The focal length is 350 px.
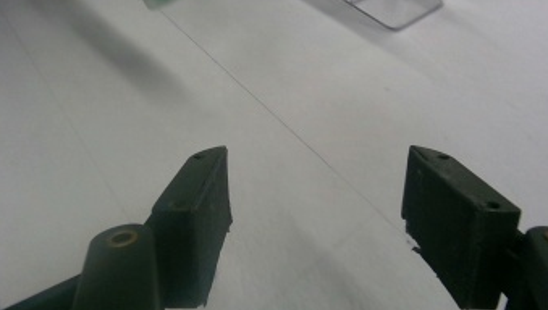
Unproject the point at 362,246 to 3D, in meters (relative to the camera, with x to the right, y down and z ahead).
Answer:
(0.040, 0.041, 0.155)

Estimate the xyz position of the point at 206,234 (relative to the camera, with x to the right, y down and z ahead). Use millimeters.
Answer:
(-15, 18, 80)

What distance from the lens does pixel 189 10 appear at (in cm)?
26.2

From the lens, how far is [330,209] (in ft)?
0.545

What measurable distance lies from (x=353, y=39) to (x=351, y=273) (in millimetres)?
157

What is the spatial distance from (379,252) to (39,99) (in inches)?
8.33

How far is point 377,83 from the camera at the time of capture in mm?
211

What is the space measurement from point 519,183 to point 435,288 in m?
0.073

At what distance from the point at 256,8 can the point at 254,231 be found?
0.175 meters

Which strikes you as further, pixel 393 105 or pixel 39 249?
pixel 393 105

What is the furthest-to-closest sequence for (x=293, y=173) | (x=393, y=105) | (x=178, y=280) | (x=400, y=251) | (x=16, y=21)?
1. (x=16, y=21)
2. (x=393, y=105)
3. (x=293, y=173)
4. (x=400, y=251)
5. (x=178, y=280)

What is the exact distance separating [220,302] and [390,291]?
0.230 feet

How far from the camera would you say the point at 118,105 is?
0.209m

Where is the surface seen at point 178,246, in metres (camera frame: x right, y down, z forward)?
(-0.019, 0.019, 0.072)

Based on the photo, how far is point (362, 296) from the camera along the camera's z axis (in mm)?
143

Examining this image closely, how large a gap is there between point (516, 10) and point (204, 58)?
227 mm

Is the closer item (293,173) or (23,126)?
(293,173)

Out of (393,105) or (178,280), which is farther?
(393,105)

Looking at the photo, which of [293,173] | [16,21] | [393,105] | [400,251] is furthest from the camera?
[16,21]

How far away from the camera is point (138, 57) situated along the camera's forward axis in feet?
0.766

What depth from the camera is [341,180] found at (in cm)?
17.4

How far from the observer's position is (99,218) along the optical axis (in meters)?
0.169

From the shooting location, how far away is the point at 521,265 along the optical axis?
0.062 m
